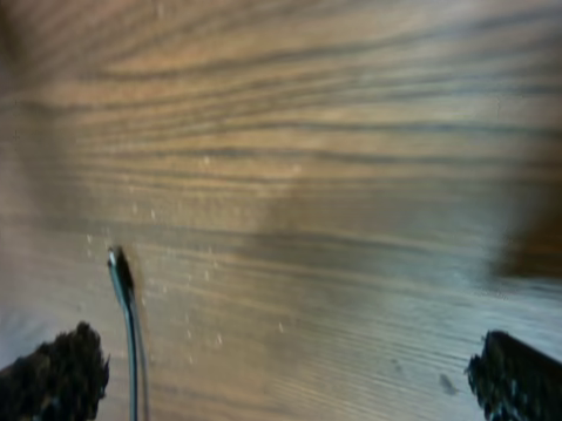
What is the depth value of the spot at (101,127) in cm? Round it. 18 cm.
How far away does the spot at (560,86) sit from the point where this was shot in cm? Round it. 9 cm.
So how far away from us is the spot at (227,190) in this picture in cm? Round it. 15 cm.
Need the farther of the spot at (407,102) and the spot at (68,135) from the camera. The spot at (68,135).
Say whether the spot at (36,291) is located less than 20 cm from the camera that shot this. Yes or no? No.
